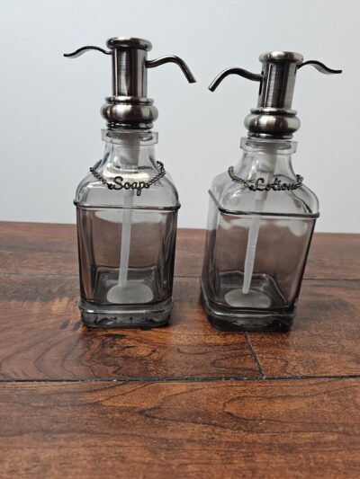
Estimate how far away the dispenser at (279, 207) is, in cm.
26.6
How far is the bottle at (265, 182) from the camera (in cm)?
26.6
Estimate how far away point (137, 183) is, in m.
0.218
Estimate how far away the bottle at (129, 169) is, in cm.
25.8
